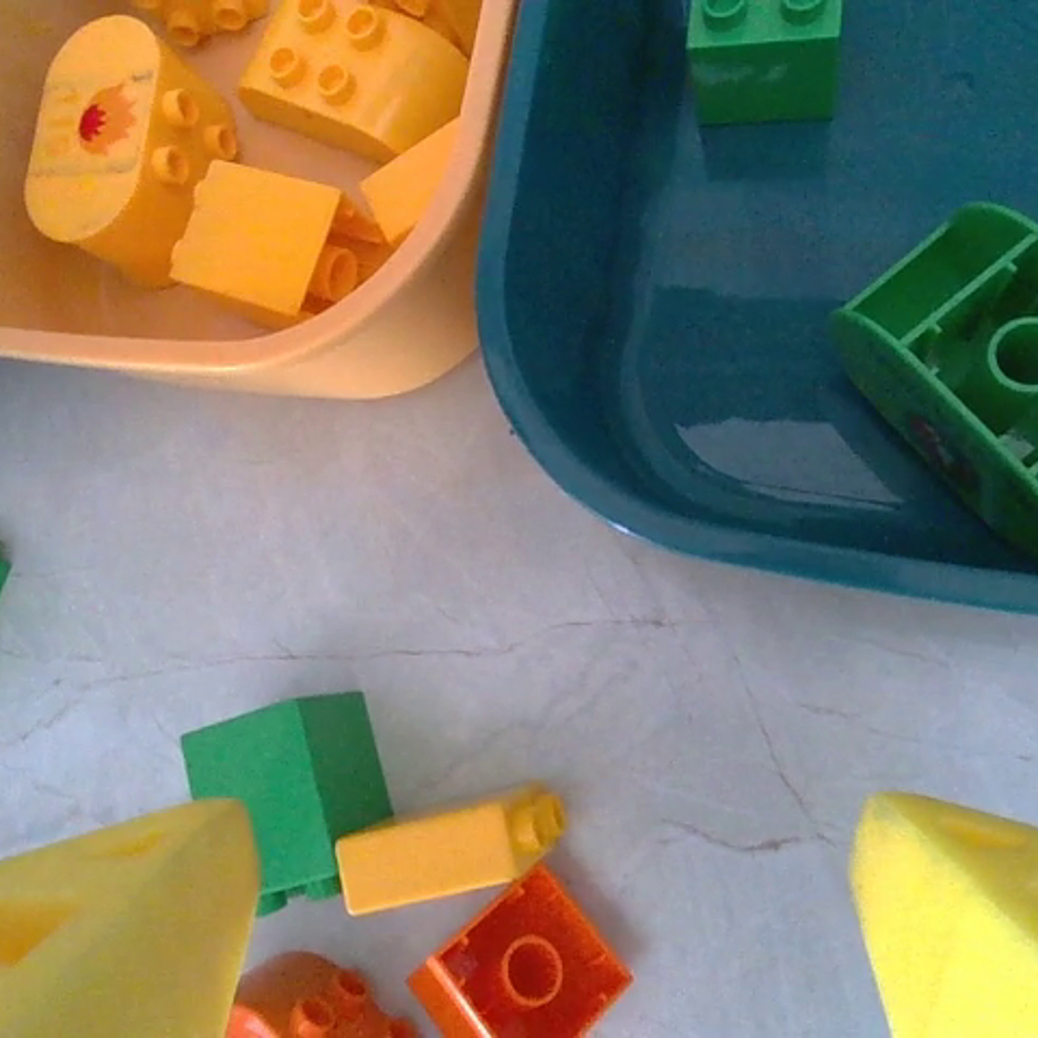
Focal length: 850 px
[request] Starting your eye at the orange lego near (530, 972) in the image and moving it to the green lego near (766, 55), does your gaze move left or right?
[reply] right
[request] In pixel coordinates where y counts downward from the top row, which of the green lego near (766, 55) or the yellow brick near (476, 844) has the smaller y value?
[reply] the green lego
[request] Which side edge of the image is the yellow brick near (476, 844) not nearer to than the green lego near (766, 55), left or right?
[reply] right
[request] Ranked by vertical place in the image, with rank 1 nearest the top edge, which of the green lego near (766, 55) or the yellow brick near (476, 844) has the higher-numbered rank?
[reply] the yellow brick
